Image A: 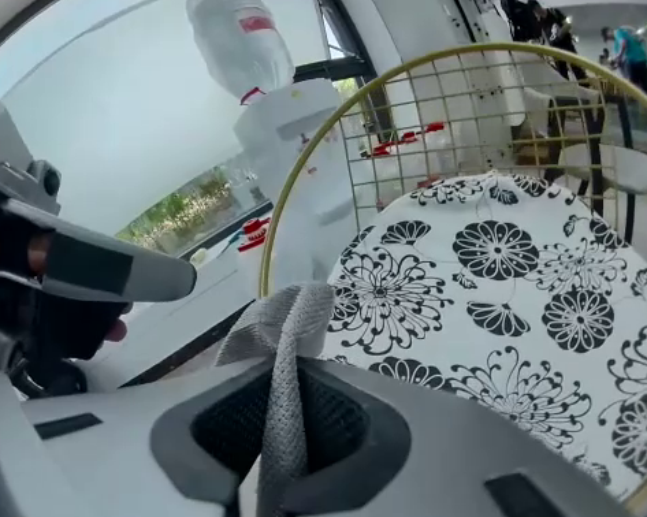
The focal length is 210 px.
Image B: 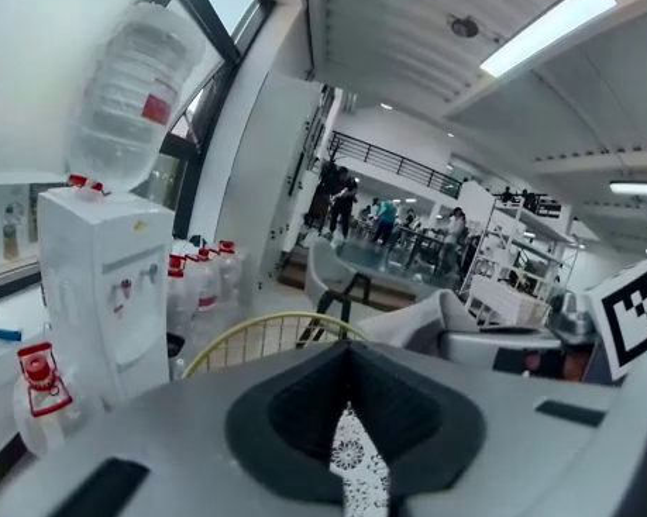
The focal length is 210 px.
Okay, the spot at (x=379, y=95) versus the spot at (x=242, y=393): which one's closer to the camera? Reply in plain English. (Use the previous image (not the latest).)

The nearer one is the spot at (x=242, y=393).

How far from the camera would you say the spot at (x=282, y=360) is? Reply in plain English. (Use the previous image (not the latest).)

It's about 9.9 centimeters away.

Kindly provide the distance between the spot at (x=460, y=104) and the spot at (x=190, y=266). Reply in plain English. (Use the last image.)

About 308.0 centimeters apart.

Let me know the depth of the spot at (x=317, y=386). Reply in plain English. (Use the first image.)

Around 8.6 centimeters.

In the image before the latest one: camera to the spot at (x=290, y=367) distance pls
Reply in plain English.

About 9.8 centimeters from the camera.

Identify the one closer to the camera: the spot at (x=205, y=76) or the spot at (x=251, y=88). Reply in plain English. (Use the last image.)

The spot at (x=205, y=76), by the look of it.

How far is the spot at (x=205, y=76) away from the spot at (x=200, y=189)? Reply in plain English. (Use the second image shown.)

I'd say 86.7 centimeters.

